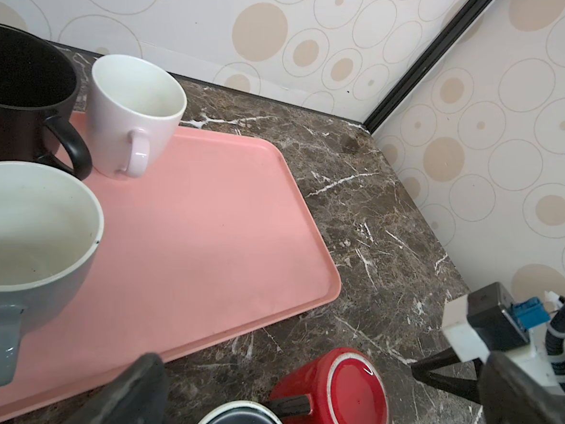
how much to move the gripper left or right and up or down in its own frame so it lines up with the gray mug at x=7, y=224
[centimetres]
21.6 cm to the left; 3.2 cm down

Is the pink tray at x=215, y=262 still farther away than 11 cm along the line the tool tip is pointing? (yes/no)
Yes

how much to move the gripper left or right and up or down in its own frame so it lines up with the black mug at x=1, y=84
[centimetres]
26.8 cm to the left; 4.0 cm up

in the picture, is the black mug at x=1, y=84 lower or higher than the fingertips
Higher

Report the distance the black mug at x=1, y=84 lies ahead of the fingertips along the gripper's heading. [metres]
0.215 m

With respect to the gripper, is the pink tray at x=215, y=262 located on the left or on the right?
Left

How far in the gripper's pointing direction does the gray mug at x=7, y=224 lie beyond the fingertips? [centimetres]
12.5 cm

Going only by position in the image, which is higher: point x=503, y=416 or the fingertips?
The fingertips

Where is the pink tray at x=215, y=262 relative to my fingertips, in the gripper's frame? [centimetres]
11.8 cm to the left; 14.3 cm down; 22.4 cm forward

